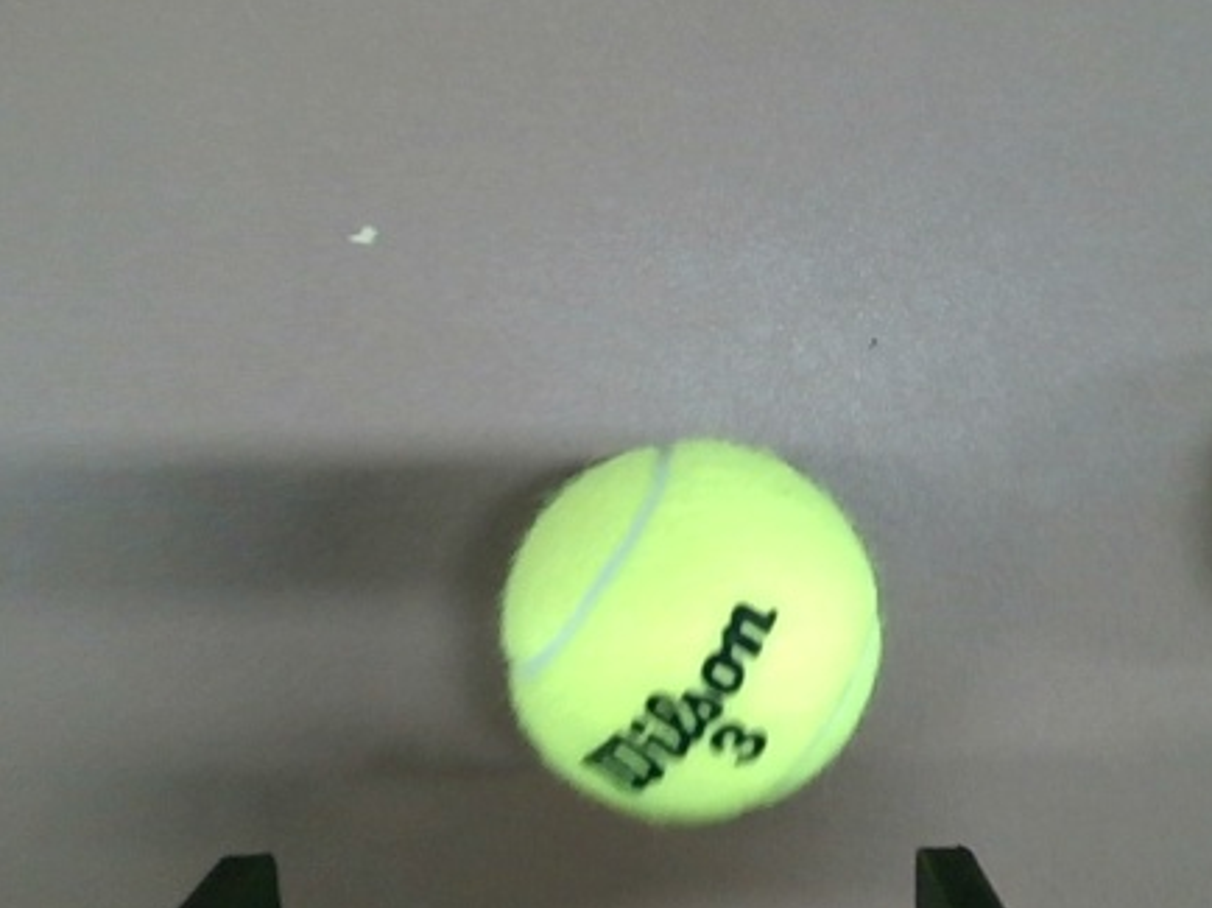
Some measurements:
### Could you tell me whether the yellow tennis ball at (x=693, y=632) would fit into a gap 2.7 cm wide? Answer yes or no.
No

